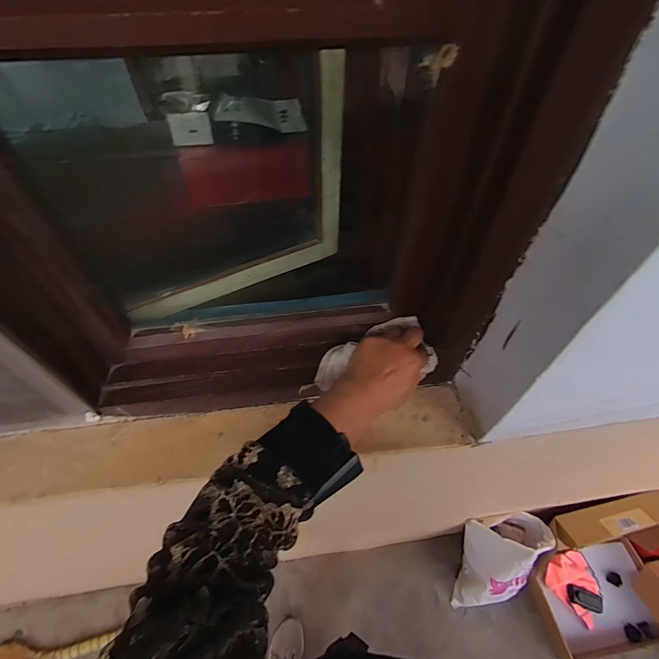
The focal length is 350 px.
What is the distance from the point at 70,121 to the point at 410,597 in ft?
8.951

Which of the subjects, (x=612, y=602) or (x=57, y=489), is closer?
(x=57, y=489)

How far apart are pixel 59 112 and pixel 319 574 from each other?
2.538 m

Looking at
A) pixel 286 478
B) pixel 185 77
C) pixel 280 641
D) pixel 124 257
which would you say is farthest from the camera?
pixel 185 77

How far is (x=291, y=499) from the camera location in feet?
0.960

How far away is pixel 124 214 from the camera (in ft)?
2.738

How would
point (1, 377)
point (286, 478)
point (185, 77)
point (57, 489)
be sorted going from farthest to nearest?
point (185, 77) > point (57, 489) > point (1, 377) > point (286, 478)

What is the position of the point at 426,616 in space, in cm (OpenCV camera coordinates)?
(30.0, 88.7, 108.0)

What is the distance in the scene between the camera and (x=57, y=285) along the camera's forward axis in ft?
1.204

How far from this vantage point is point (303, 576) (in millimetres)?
1134

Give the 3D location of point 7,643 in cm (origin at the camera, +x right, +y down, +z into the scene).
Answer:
(-93.5, 91.3, 101.6)

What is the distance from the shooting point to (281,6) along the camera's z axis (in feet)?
0.752

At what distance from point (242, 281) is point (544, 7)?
475mm

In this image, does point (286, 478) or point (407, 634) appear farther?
point (407, 634)

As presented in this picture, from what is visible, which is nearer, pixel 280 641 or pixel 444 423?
pixel 444 423

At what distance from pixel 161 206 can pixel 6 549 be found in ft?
3.546

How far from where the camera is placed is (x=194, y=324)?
18.76 inches

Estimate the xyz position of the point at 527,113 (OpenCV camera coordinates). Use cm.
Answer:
(14.5, -15.8, 25.6)

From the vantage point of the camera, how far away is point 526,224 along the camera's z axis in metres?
0.319

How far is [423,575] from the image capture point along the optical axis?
111.2cm

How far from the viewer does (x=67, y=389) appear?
1.356 feet

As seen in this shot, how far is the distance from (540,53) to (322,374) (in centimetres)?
35.9

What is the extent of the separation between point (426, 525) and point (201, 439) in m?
0.961
